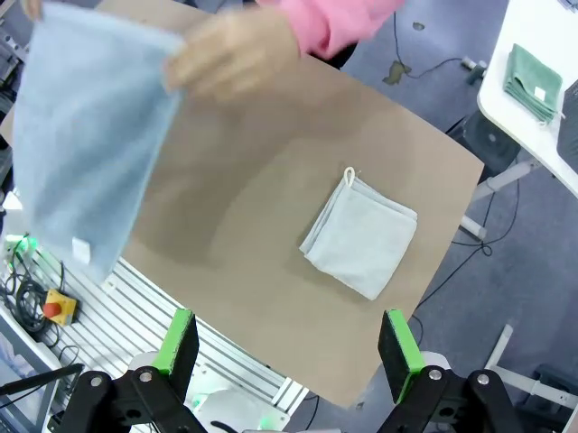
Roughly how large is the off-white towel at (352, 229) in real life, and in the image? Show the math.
Real size ≈ 17.4 cm
Opposite edges: (321, 210), (401, 258)
Size in pixels = √((401 − 321)² + (258 − 210)²) = 93 px
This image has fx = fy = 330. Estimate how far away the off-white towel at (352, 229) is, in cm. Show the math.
Depth = focal length × real size / size in pixels = 330 × 17.4 / 93 = 61.7 cm
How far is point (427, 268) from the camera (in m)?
0.602
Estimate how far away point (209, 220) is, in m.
0.618
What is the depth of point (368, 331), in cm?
58.1
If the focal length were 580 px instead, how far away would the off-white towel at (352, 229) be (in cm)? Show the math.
Depth = focal length × real size / size in pixels = 580 × 17.4 / 93 = 108.5 cm
